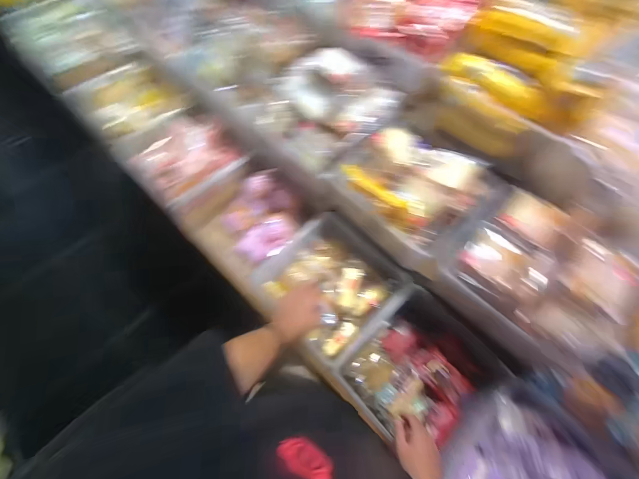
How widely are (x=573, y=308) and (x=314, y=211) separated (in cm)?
61.6

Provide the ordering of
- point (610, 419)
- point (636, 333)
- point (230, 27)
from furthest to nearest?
point (230, 27)
point (610, 419)
point (636, 333)

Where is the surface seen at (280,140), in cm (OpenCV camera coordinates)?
(-10.6, -26.4, 79.8)

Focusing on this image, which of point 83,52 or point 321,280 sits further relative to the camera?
point 83,52

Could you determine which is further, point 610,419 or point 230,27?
point 230,27

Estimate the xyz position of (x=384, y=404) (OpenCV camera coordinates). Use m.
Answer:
(0.150, 0.383, 0.673)

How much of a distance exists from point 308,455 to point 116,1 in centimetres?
152.3

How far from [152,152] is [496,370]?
45.00 inches

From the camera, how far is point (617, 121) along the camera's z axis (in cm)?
62.1

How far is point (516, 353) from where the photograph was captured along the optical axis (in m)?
0.648

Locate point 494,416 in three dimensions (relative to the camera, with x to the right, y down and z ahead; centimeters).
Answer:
(36.5, 37.2, 60.8)

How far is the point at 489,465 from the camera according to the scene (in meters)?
0.611

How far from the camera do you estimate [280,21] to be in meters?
0.843

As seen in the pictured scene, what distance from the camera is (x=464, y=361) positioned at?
741 mm

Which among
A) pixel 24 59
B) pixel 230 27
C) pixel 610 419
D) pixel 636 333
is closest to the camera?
pixel 636 333

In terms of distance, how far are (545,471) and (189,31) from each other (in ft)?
4.865

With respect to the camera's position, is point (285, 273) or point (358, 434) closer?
point (358, 434)

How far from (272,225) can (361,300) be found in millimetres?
336

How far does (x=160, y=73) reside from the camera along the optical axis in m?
1.035

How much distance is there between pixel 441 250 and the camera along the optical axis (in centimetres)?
62.2

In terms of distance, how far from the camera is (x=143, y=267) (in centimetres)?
186.2

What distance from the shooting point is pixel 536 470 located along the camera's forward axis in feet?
1.955

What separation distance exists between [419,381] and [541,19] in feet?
2.607
